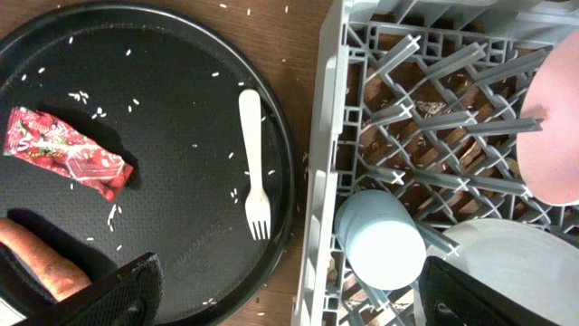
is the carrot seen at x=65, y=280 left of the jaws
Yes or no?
yes
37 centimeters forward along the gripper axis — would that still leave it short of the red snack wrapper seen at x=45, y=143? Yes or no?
no
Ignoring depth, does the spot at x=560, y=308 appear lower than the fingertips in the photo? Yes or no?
Yes.
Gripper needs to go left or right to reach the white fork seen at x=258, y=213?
From what I can see, left.
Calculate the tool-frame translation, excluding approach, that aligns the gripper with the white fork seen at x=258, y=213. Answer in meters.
Shift 0.03 meters to the left and 0.11 meters down.
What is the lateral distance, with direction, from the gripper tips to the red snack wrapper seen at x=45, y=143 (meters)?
My estimate is 0.25 meters to the left.
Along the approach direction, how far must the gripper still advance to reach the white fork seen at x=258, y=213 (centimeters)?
Something like 19 centimeters.
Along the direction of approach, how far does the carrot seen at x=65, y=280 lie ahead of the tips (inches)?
Around 6 inches to go.
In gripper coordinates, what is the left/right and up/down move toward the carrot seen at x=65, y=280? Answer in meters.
The sideways and vertical offset from the gripper's axis to the carrot seen at x=65, y=280 is 0.23 meters to the left and 0.16 meters down.
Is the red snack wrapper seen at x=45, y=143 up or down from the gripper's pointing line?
You'd move down.
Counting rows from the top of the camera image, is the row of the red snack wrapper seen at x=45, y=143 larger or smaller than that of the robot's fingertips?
The row number is smaller for the red snack wrapper seen at x=45, y=143.
